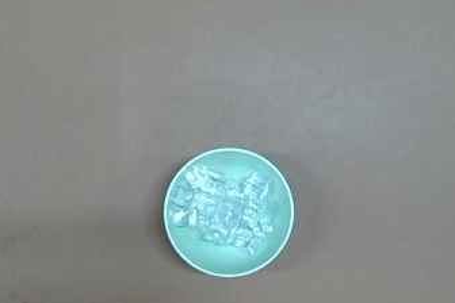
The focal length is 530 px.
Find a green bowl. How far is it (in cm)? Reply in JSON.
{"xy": [218, 260], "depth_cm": 57.6}
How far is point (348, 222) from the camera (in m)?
0.601
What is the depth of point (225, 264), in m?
0.574
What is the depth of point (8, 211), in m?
0.592
